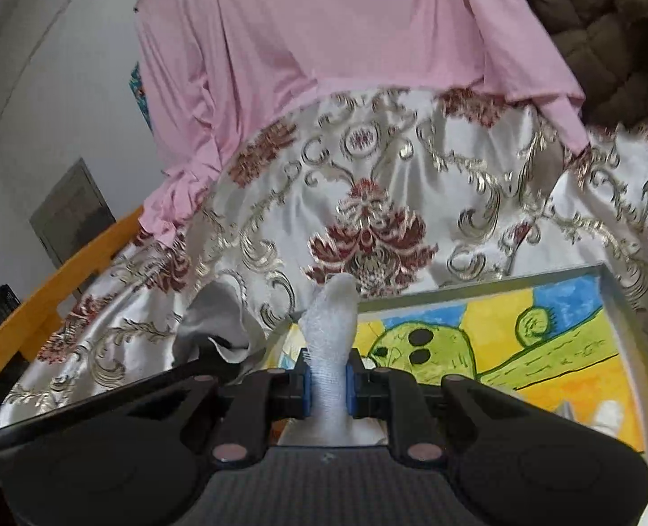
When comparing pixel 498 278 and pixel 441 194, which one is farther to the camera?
pixel 441 194

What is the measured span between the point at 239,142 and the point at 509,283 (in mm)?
799

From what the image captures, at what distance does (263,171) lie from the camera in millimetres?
513

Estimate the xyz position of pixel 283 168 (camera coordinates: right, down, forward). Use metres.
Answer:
(-0.061, -0.144, 0.492)

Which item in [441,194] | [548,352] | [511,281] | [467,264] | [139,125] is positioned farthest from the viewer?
[139,125]

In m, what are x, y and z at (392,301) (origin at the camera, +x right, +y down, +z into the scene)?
(0.070, 0.039, 0.334)

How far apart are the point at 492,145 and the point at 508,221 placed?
10.4 cm

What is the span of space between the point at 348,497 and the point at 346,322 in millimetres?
89

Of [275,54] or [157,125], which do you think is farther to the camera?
[157,125]

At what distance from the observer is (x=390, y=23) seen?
2.098 ft

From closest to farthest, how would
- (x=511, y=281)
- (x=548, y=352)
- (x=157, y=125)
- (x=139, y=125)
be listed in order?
(x=548, y=352), (x=511, y=281), (x=157, y=125), (x=139, y=125)

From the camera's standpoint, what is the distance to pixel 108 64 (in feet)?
3.009

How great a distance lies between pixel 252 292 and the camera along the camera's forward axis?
43.4cm

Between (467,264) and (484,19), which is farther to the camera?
(484,19)

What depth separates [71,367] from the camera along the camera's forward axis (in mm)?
317

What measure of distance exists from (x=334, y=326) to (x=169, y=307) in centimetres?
42.3

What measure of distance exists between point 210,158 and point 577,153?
0.827m

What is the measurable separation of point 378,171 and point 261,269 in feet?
0.666

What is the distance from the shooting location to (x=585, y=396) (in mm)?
168

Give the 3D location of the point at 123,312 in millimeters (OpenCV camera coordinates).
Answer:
(-282, 67, 403)

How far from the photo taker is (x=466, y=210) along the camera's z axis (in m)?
0.365

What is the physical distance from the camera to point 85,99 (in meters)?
1.019

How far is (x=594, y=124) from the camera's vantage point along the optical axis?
362mm
